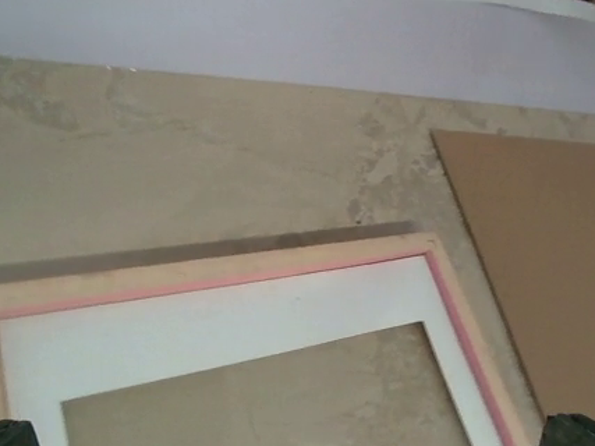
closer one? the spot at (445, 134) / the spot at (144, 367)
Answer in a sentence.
In this photo, of the spot at (445, 134) and the spot at (144, 367), the one closer to the camera is the spot at (144, 367).
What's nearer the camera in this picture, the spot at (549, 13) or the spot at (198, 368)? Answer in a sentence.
Weighing the spot at (549, 13) against the spot at (198, 368) for camera distance, the nearer is the spot at (198, 368).
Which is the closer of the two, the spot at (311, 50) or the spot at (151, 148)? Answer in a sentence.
Looking at the spot at (311, 50) and the spot at (151, 148), the camera sits closer to the spot at (151, 148).
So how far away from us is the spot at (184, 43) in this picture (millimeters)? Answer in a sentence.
From the viewpoint of this photo, the spot at (184, 43) is 409 mm away.
